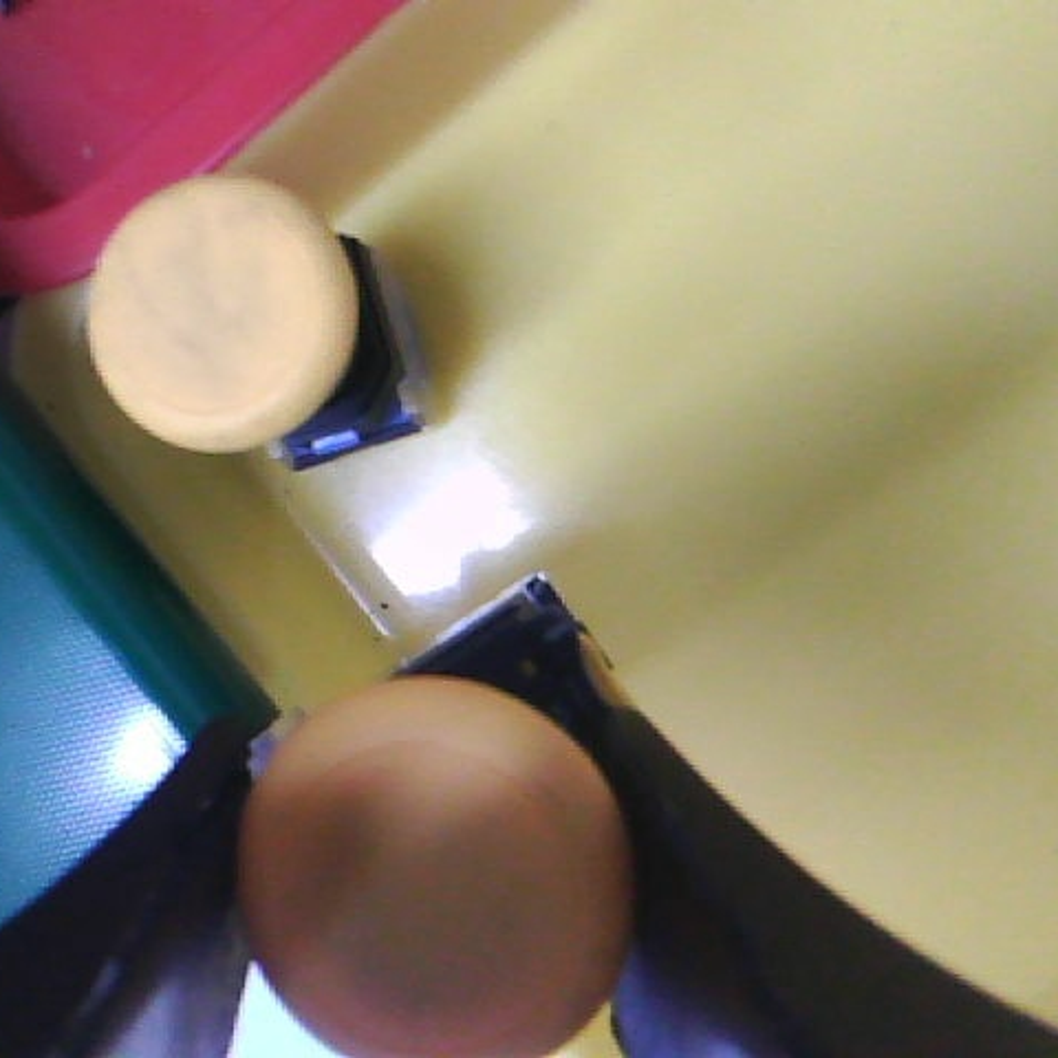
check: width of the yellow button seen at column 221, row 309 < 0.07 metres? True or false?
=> True
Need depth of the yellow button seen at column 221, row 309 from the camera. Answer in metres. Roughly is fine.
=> About 0.15 metres
